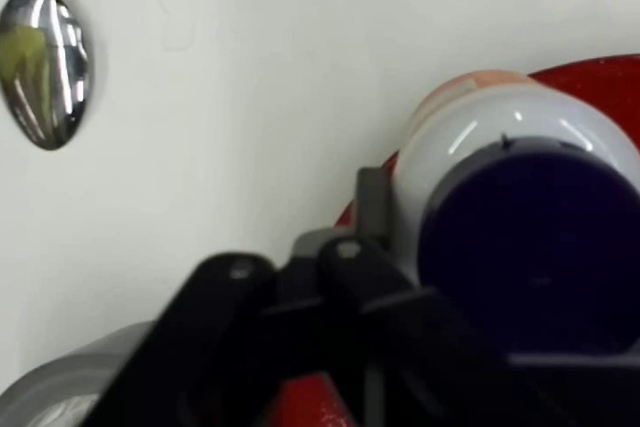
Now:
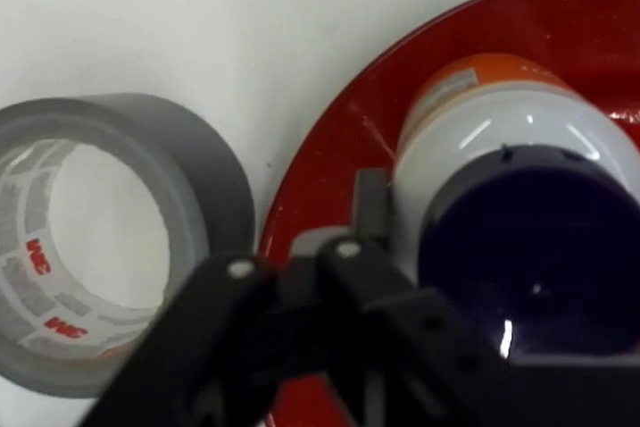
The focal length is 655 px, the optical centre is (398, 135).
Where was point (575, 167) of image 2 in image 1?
moved
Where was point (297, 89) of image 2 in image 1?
hidden
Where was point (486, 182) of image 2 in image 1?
moved
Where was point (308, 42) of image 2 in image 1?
hidden
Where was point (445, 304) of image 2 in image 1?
on the gripper
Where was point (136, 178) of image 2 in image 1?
hidden
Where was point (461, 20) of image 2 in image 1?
hidden
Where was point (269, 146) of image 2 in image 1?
hidden
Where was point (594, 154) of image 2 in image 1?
moved
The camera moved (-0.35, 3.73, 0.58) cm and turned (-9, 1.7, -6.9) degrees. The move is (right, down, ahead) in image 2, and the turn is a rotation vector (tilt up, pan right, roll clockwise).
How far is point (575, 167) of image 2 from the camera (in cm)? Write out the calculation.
Match in image 1: it moved, so can't triangulate
Depth ~ 14.0 cm
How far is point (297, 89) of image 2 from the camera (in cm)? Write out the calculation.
Match in image 1: hidden, so can't triangulate
Depth ~ 26.2 cm
